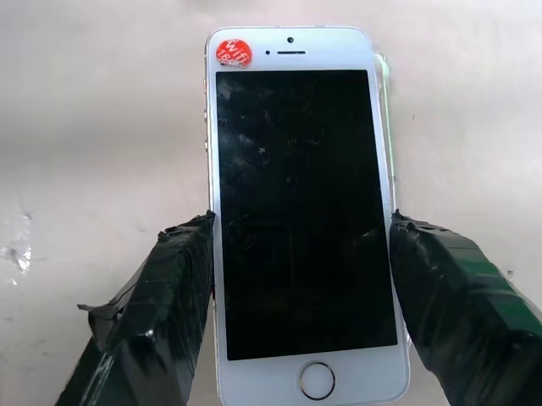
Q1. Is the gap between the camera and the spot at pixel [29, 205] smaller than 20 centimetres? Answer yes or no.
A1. Yes

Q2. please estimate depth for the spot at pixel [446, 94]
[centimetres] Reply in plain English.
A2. The range from the camera to the spot at pixel [446, 94] is 14.4 centimetres.

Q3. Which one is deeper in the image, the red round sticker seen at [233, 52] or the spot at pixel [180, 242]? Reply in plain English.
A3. Depth comparison of the spot at pixel [180, 242] and the red round sticker seen at [233, 52]: the farther is the red round sticker seen at [233, 52].

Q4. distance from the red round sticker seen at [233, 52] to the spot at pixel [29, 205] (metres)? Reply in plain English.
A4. The spot at pixel [29, 205] lies at a distance from the red round sticker seen at [233, 52] of about 0.087 metres.

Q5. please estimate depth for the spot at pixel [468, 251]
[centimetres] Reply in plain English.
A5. The spot at pixel [468, 251] sits 6.8 centimetres from the camera.

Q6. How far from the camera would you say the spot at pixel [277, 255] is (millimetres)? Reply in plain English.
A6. Looking through the camera, the spot at pixel [277, 255] is about 96 millimetres away.

